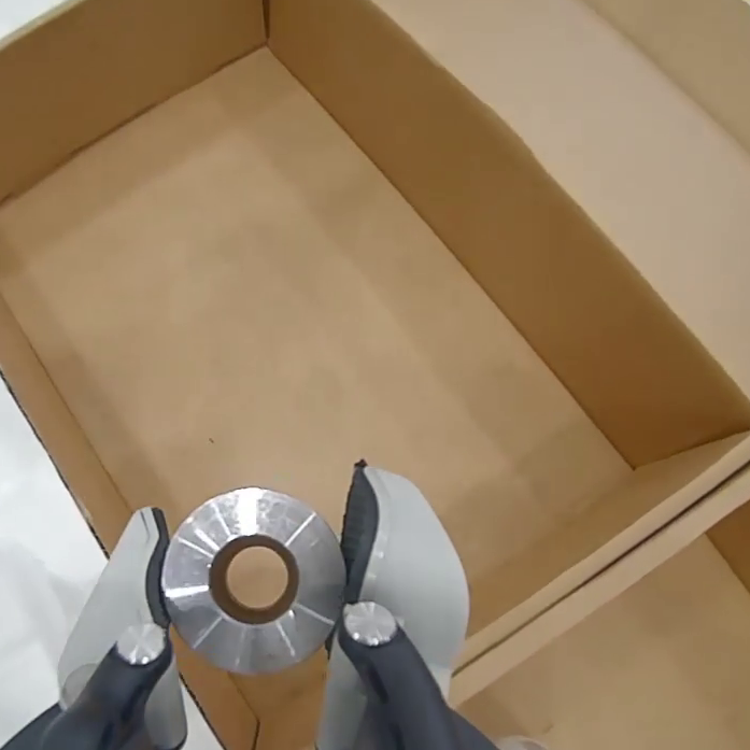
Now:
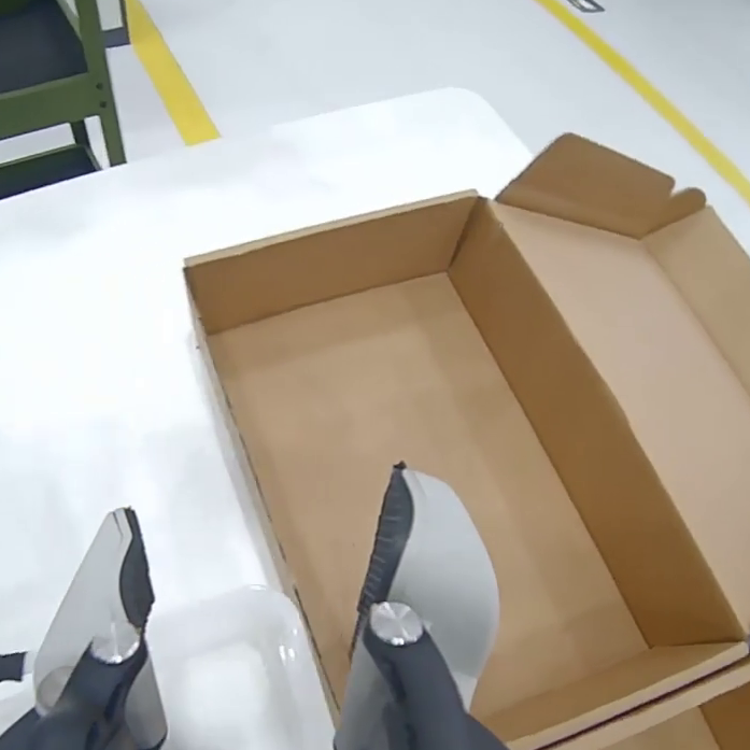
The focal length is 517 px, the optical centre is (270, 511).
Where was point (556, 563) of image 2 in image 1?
[487, 393]
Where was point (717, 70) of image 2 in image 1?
out of view
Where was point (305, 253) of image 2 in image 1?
[39, 65]
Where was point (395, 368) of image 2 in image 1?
[221, 195]
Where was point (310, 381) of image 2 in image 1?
[113, 245]
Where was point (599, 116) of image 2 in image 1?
out of view
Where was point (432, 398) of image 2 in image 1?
[277, 221]
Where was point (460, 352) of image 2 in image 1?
[303, 148]
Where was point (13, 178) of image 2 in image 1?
out of view
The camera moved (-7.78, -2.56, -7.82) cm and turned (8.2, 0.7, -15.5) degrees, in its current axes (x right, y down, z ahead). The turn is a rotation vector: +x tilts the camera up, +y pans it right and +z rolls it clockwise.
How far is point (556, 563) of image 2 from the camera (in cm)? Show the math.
Same point in image 1: (487, 393)
Lens distortion: too large to triangulate
Depth ≈ 32.0 cm
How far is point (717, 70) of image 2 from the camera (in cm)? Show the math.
Same point in image 1: out of view, so can't triangulate
Depth ≈ 142.7 cm
